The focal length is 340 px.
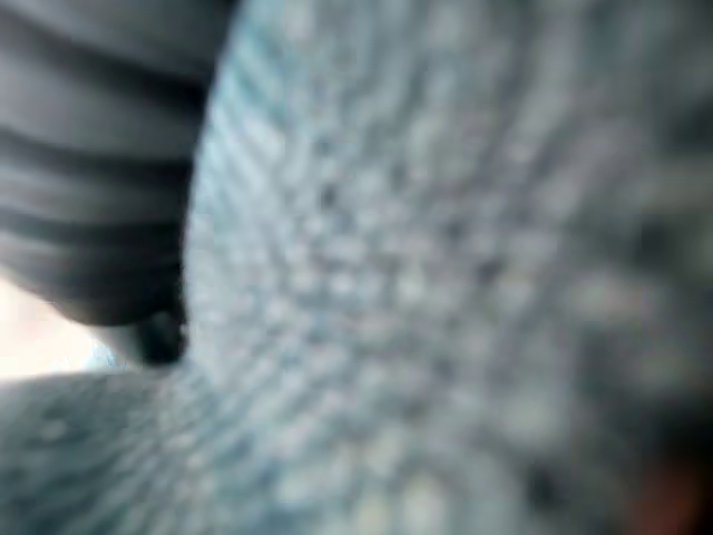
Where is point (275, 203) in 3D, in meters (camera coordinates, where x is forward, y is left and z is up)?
(0.028, 0.006, 0.007)

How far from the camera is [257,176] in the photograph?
1.18 inches

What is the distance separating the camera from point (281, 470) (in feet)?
0.086

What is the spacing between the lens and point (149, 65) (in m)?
0.044

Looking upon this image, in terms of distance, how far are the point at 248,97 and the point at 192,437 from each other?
33 mm

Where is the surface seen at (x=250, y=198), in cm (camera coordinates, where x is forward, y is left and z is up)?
(3.0, 0.9, 0.7)

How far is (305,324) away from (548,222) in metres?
0.018

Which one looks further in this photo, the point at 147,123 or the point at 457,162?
the point at 147,123

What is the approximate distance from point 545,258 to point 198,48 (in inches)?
1.85

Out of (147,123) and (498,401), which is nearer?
(498,401)

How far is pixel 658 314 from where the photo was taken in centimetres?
2.2

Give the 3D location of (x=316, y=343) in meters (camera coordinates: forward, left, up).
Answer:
(0.024, 0.002, -0.004)

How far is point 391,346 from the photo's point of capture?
22 mm

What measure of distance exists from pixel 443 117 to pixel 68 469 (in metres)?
0.049

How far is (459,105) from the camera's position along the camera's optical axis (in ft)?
0.077

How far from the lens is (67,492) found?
0.031m

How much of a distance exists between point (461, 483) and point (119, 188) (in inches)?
2.32

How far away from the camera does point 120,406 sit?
0.050 metres

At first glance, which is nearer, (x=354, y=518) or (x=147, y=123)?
(x=354, y=518)

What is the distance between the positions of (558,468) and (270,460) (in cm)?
2.0

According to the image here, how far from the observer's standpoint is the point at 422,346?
0.86 inches
